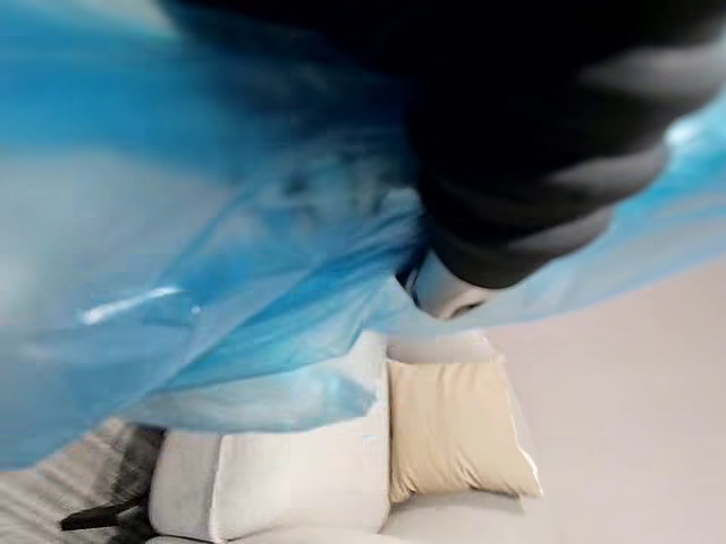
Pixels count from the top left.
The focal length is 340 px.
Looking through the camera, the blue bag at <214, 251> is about 8.3 cm away.
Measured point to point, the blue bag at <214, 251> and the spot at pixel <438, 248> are 5.4 cm apart.
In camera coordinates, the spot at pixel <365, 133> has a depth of 6.5 cm.
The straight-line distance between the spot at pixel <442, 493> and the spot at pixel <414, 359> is 31.8 cm.
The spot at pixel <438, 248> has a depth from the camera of 6.4 cm.
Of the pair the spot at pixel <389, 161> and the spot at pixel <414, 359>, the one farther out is the spot at pixel <414, 359>.
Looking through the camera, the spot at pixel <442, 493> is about 79.3 cm away.
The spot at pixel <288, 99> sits 6.4 cm from the camera.
